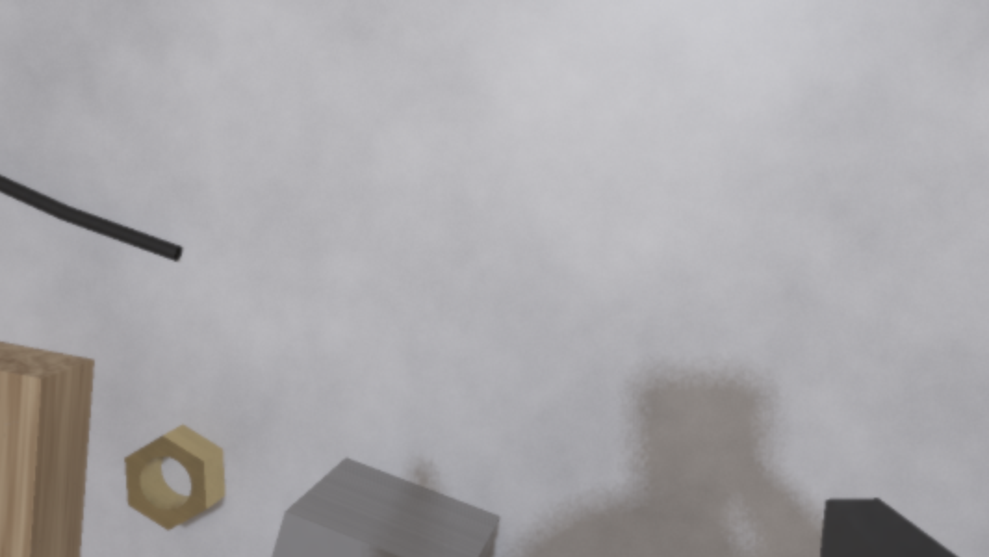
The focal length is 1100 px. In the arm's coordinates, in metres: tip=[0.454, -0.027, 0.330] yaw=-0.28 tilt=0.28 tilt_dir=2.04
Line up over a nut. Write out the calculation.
Nut: pixel (153, 483)
Where the gripper would land: (604, 261)
Error right in the image ≈ -0.172 m
Error up in the image ≈ -0.085 m
Image right, in the arm's axes = (cos(yaw), sin(yaw)) = (cos(-0.28), sin(-0.28)) = (0.961, -0.276)
Image up, in the arm's axes = (-sin(yaw), cos(yaw)) = (0.276, 0.961)
Move = error right · image right + error up · image up = -0.172 · (0.961, -0.276) + (-0.085) · (0.276, 0.961) = (-0.189, -0.034) m
Goal = tip + move = (0.454, -0.027) + (-0.189, -0.034) = (0.265, -0.061) m
Distance to move = √((-0.189)² + (-0.034)²) = 0.192 m
Lined up already (within 0.02 m)? 0.192 ≥ 0.02, so no
